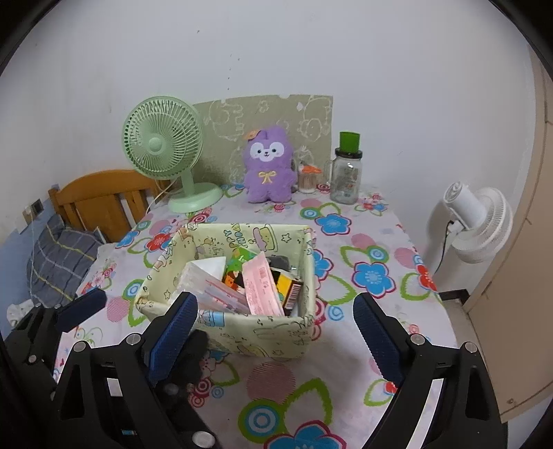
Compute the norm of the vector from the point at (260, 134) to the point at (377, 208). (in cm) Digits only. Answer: 38.1
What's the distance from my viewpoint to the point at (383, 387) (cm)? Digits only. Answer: 18.5
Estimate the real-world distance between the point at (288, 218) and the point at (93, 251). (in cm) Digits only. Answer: 88.8
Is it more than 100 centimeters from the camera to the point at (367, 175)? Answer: No.
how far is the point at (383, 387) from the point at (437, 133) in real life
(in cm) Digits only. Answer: 74.4
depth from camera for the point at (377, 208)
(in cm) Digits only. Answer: 51.7
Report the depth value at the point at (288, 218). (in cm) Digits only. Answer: 49.7
